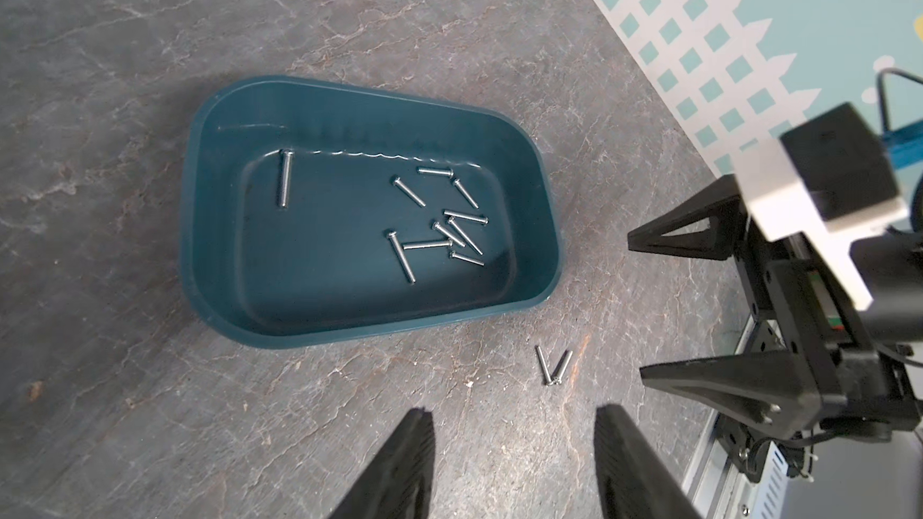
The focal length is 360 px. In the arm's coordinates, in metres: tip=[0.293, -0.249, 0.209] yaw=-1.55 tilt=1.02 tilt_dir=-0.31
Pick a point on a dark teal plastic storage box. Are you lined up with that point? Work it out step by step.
Dark teal plastic storage box: at (293, 278)
Spot straight below the gripper: (381, 422)
Error right in the picture: about -0.074 m
Error up in the picture: about 0.085 m
Picture right, in the arm's axes = (cos(yaw), sin(yaw)) = (cos(-1.55), sin(-1.55)) = (0.021, -1.000)
Picture up, in the arm's axes = (-sin(yaw), cos(yaw)) = (1.000, 0.021)
Move = error right * picture right + error up * picture up = -0.074 * (0.021, -1.000) + 0.085 * (1.000, 0.021) = (0.083, 0.076) m
Goal = tip + move = (0.293, -0.249) + (0.083, 0.076) = (0.376, -0.173) m
Distance to move = sqrt(0.083^2 + 0.076^2) = 0.113 m
Lined up (within 0.02 m)? 0.113 >= 0.02, so no
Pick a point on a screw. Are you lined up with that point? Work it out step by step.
Screw: at (396, 180)
Spot straight below the gripper: (381, 422)
Error right in the picture: about -0.016 m (measured parallel to the ground, though from here the point appears right of the landing spot)
Error up in the picture: about 0.174 m
Picture right, in the arm's axes = (cos(yaw), sin(yaw)) = (cos(-1.55), sin(-1.55)) = (0.021, -1.000)
Picture up, in the arm's axes = (-sin(yaw), cos(yaw)) = (1.000, 0.021)
Move = error right * picture right + error up * picture up = -0.016 * (0.021, -1.000) + 0.174 * (1.000, 0.021) = (0.174, 0.020) m
Goal = tip + move = (0.293, -0.249) + (0.174, 0.020) = (0.467, -0.229) m
Distance to move = sqrt(0.174^2 + 0.020^2) = 0.175 m
Lined up (within 0.02 m)? 0.175 >= 0.02, so no
